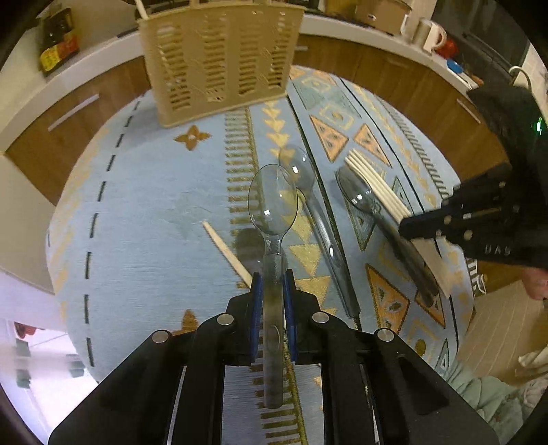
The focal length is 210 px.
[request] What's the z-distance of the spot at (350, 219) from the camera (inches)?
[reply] 7.5 in.
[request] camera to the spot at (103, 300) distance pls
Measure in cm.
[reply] 12.8 cm.
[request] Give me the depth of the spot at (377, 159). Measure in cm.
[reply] 23.5 cm.
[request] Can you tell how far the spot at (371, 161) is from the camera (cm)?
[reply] 23.2 cm.
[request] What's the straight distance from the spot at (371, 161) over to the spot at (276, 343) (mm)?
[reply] 227 mm.
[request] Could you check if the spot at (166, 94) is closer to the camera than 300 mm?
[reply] Yes.
